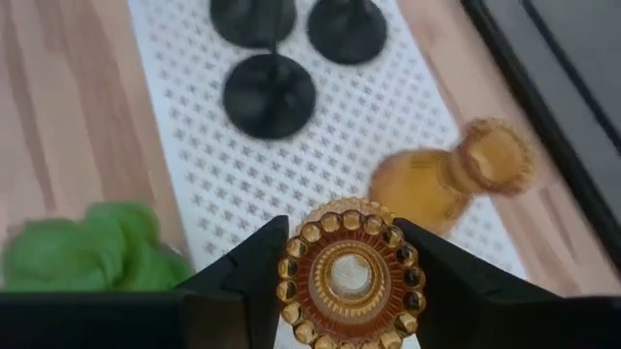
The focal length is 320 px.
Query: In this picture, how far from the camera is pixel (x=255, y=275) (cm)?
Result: Approx. 7 cm
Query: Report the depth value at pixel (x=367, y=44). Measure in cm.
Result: Approx. 25 cm
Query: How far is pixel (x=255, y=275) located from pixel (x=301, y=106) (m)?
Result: Approx. 0.17 m
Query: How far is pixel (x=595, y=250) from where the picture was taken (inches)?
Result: Approx. 15 in
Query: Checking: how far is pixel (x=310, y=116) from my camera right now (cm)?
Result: Approx. 23 cm
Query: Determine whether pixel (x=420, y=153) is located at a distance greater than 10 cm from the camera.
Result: Yes
